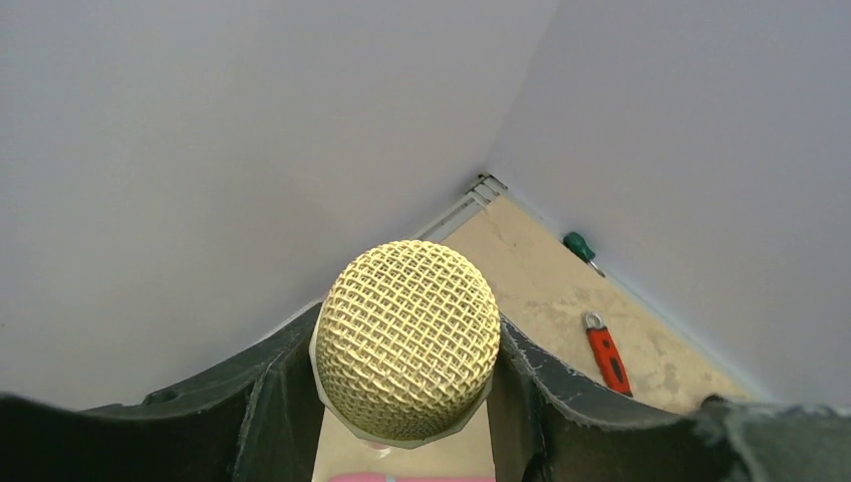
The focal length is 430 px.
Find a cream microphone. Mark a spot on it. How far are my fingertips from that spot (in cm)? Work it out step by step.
Where the fingertips would meet: pixel (408, 315), depth ~ 14.8 cm
Cream microphone: pixel (405, 331), depth ~ 11.2 cm
Forward = object depth - fingertip depth = 11.2 - 14.8 = -3.6 cm
Right of the fingertips ~ 0.1 cm
Down from the fingertips ~ -0.2 cm
Distance = sqrt(forward**2 + right**2 + down**2) = sqrt((-3.6)**2 + 0.1**2 + (-0.2)**2) = 3.6 cm
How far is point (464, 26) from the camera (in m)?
0.446
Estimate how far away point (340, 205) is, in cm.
51.1
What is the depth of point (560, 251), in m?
0.740
